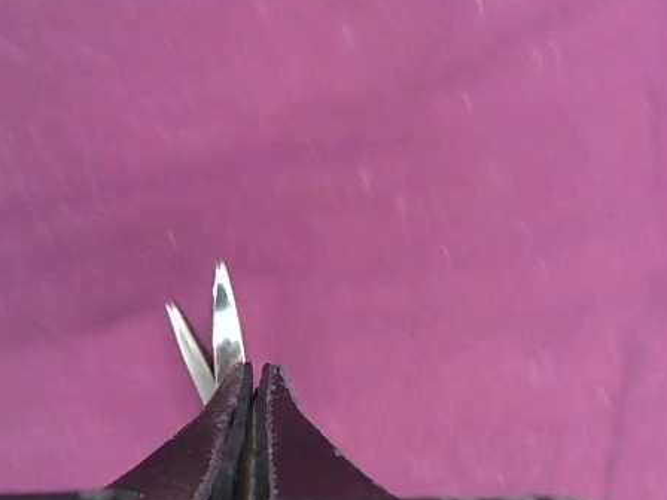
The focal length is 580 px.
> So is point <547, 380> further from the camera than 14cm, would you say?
Yes.
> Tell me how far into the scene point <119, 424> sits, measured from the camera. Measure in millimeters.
192mm.
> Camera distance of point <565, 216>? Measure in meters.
0.199m.
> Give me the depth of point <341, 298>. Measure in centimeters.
19.1cm.
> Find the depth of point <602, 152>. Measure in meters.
0.192m.
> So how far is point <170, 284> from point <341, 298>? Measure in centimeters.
5.5cm.
